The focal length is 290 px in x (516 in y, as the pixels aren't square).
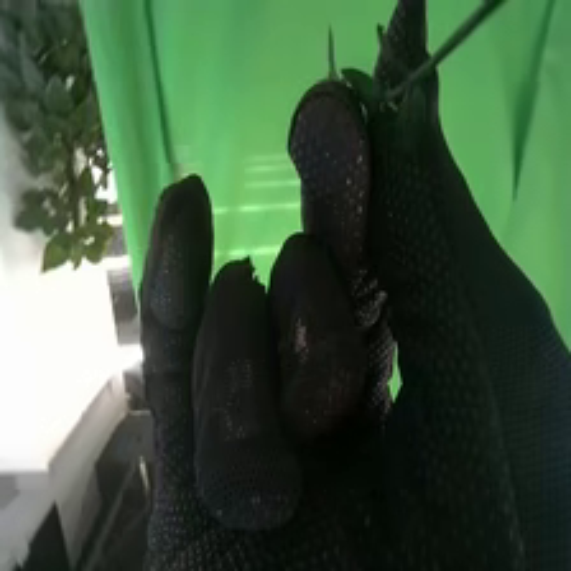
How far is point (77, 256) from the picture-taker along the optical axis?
2.578 meters

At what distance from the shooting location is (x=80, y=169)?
2543 mm

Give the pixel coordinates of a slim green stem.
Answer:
(447, 49)

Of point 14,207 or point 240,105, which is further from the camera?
point 14,207

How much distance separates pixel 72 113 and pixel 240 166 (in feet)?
6.486

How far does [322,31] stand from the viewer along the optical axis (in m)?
1.052

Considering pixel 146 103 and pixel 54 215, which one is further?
pixel 54 215

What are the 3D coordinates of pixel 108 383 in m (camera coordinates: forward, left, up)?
(3.304, 2.080, -0.650)

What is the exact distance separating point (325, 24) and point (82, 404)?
3.207 metres

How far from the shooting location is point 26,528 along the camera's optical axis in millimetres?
2445

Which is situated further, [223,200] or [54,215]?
[54,215]

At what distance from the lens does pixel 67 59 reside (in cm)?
226.2

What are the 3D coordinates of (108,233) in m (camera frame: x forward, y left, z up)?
(2.762, 1.738, 0.274)

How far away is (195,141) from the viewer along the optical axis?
3.755 ft

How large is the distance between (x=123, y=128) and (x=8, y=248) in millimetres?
1958

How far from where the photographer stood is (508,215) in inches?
42.91

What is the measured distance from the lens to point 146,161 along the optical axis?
114.4 cm

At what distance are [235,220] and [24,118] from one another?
2135 millimetres
